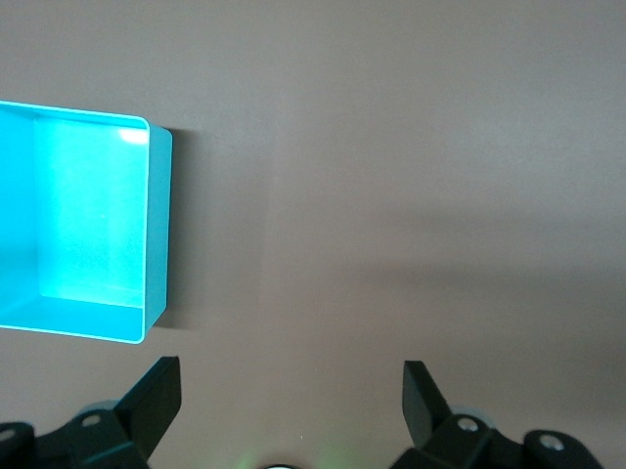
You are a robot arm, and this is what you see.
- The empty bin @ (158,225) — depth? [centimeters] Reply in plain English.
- The empty bin @ (158,225) sits about 56.8 cm away.
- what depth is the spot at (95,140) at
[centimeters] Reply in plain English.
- Close to 59.5 cm.
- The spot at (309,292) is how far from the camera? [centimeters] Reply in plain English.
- That's 63.1 cm.
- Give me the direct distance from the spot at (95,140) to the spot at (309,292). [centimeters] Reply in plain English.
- approx 42.0 cm
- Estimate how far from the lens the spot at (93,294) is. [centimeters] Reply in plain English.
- Its depth is about 64.3 cm.
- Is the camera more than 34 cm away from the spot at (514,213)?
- Yes
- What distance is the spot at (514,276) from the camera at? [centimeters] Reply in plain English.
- Maybe 61.6 cm.
